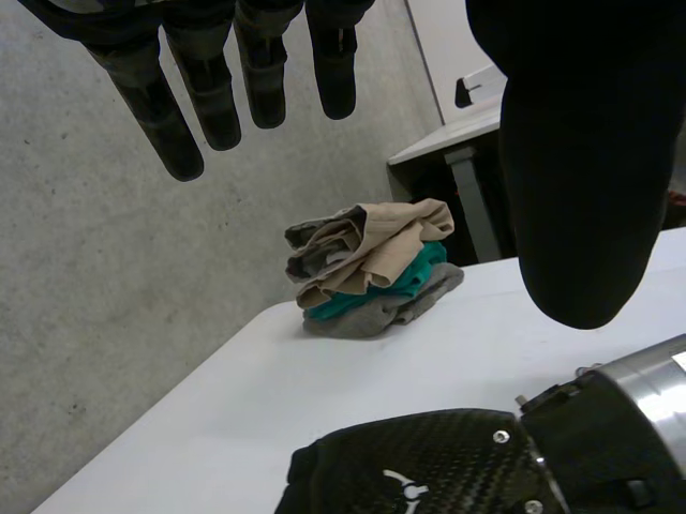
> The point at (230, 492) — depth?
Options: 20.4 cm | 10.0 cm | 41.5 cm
41.5 cm
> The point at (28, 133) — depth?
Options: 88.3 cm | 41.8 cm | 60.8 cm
60.8 cm
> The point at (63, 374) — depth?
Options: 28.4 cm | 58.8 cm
58.8 cm
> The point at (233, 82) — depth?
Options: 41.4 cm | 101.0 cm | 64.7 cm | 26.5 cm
101.0 cm
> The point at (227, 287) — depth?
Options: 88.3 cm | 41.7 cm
88.3 cm
